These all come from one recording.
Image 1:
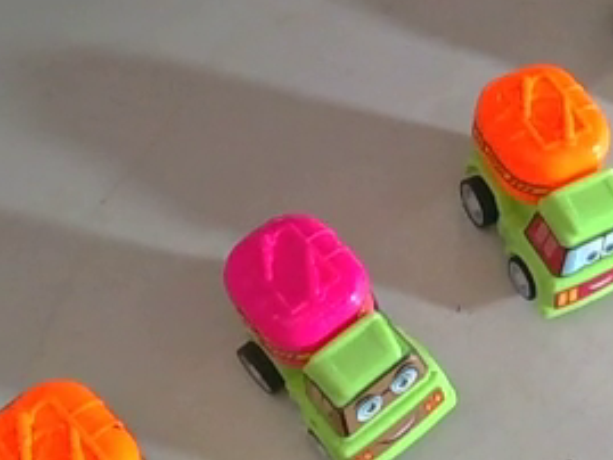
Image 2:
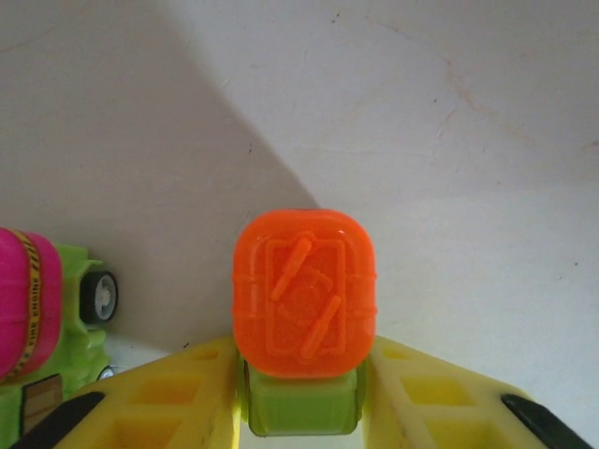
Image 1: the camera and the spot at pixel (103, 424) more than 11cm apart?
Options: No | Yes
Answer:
Yes
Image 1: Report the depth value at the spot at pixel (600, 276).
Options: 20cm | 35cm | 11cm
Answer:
20cm
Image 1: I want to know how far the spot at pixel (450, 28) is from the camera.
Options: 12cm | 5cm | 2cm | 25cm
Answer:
25cm
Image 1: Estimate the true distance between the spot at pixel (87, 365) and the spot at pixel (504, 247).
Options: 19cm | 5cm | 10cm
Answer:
10cm
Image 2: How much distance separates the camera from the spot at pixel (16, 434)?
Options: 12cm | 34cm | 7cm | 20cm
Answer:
7cm
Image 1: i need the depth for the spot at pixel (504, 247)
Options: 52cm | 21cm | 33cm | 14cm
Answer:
21cm
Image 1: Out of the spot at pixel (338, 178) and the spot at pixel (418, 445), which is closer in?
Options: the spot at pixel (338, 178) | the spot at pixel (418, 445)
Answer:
the spot at pixel (418, 445)
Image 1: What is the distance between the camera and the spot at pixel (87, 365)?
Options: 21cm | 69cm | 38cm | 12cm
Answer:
21cm
